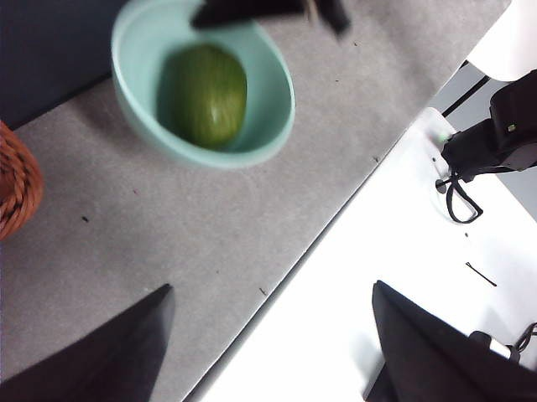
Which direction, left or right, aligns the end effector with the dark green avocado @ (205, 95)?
Measured against the claw, the dark green avocado @ (205, 95) lies left.

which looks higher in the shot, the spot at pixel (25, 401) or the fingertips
The fingertips are higher in the shot.

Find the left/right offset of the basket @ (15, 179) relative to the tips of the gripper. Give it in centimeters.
The left/right gap between the gripper fingers and the basket @ (15, 179) measures 16 cm to the left.

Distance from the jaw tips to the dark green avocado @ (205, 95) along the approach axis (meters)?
Along where the gripper points, the separation between its tips and the dark green avocado @ (205, 95) is 0.18 m.

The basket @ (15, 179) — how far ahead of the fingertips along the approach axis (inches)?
To be level with the basket @ (15, 179), the gripper must still advance 5 in.

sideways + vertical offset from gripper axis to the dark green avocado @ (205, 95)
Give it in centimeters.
The alignment correction needed for the dark green avocado @ (205, 95) in the end effector's frame is 5 cm to the left and 5 cm up.

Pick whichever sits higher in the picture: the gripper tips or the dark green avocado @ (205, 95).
In the picture, the dark green avocado @ (205, 95) appears higher than the gripper tips.

